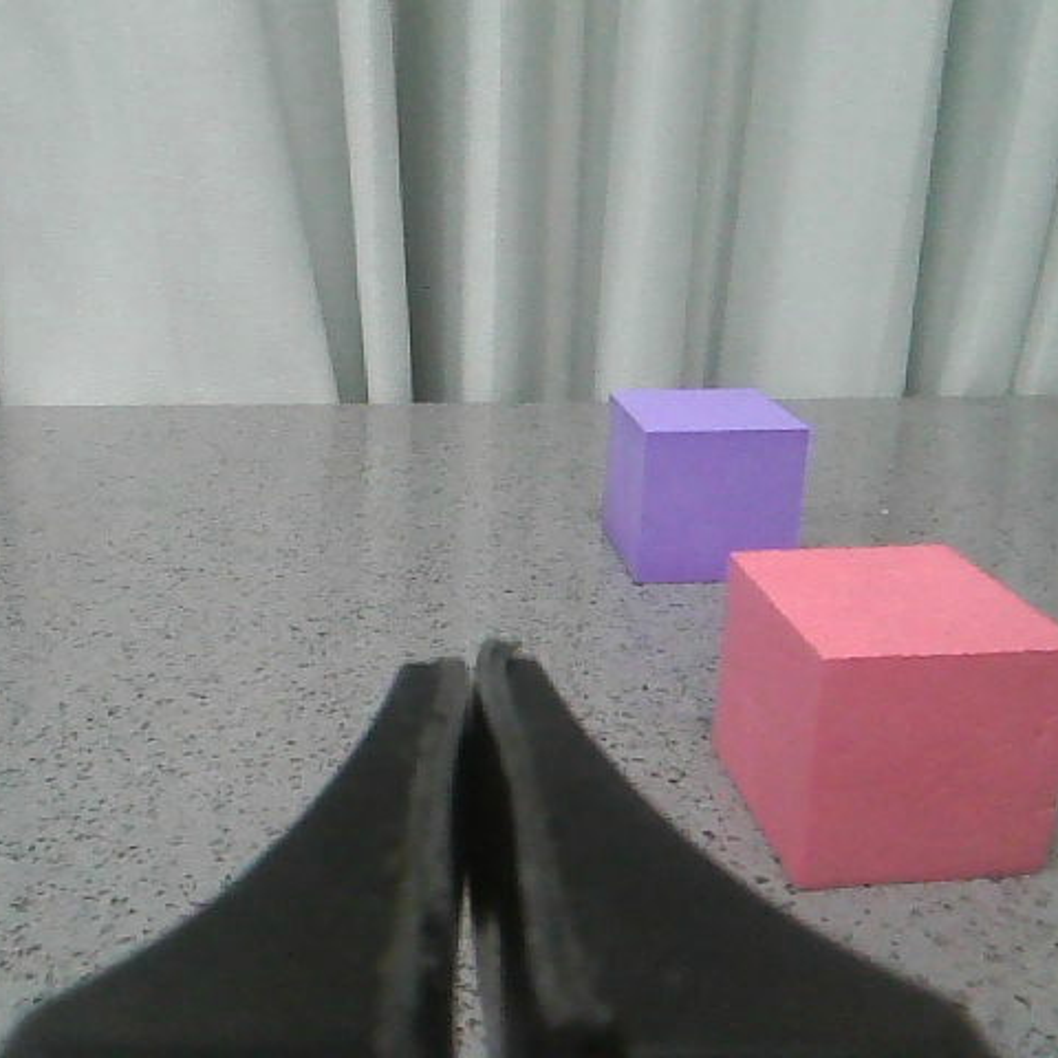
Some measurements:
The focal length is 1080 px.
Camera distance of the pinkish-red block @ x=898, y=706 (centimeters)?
The camera is 23.3 centimeters from the pinkish-red block @ x=898, y=706.
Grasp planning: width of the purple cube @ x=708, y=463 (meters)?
Best guess: 0.077 meters.
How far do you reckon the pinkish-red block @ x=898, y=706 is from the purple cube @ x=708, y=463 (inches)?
The distance is about 6.5 inches.
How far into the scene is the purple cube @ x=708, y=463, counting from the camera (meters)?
It's 0.389 meters away.
